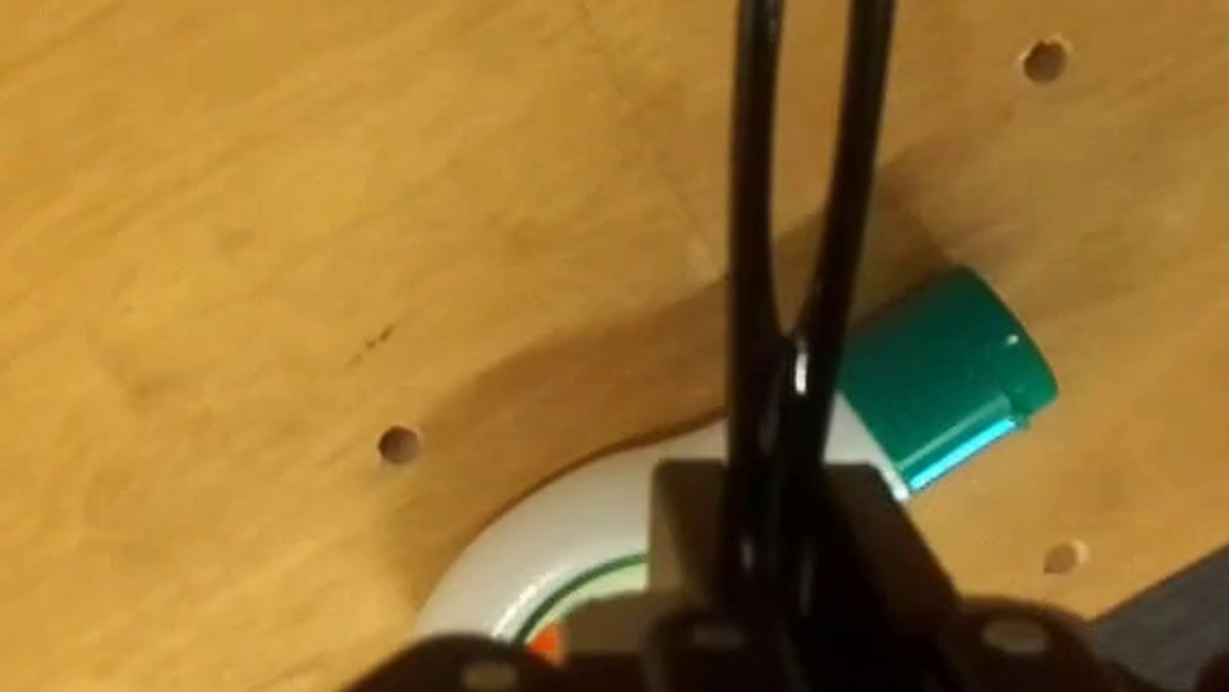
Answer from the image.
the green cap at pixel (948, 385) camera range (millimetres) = 332
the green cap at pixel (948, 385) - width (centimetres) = 3.9
